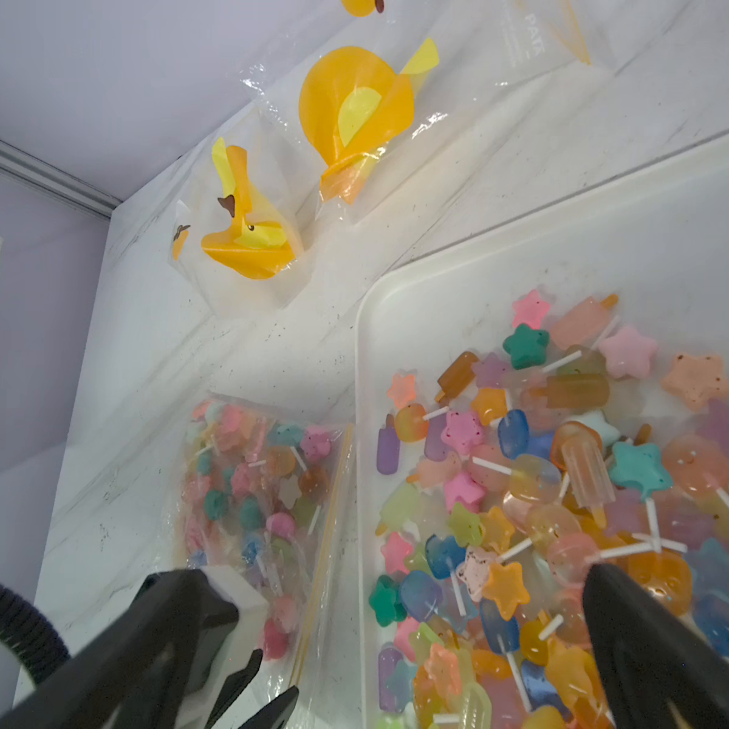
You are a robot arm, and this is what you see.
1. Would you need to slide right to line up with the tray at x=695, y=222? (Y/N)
Y.
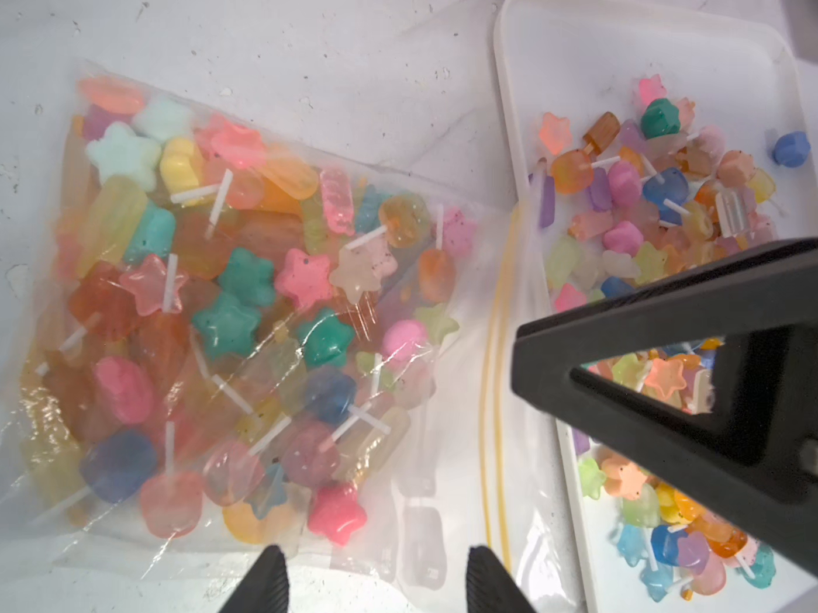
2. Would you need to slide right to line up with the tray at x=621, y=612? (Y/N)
Y.
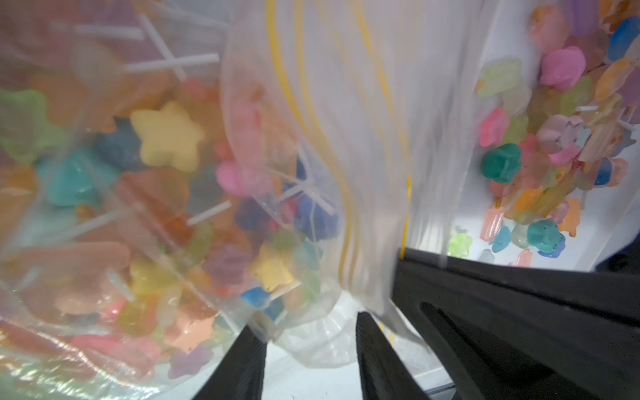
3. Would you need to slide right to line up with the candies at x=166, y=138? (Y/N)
N.
